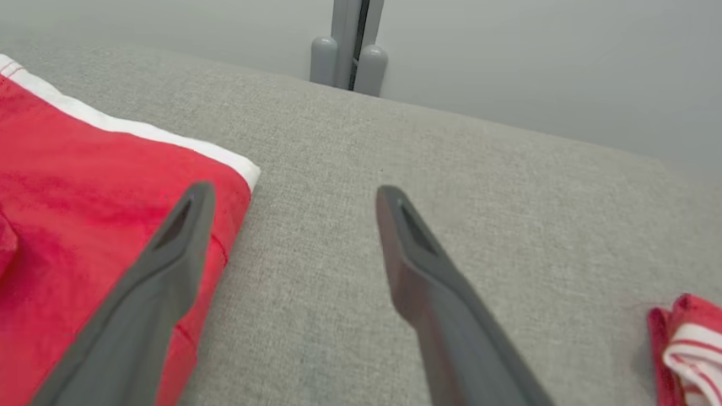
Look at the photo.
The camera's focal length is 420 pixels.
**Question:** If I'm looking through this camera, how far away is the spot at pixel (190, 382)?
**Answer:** 16.8cm.

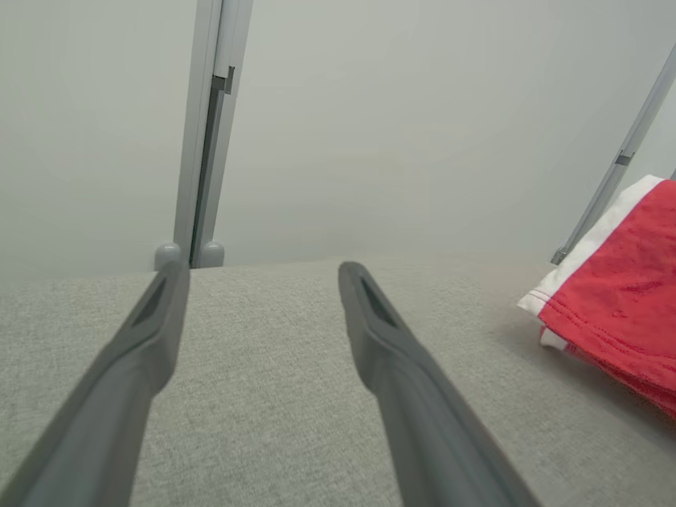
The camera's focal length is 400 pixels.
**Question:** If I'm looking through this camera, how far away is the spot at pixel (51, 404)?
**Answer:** 16.7cm.

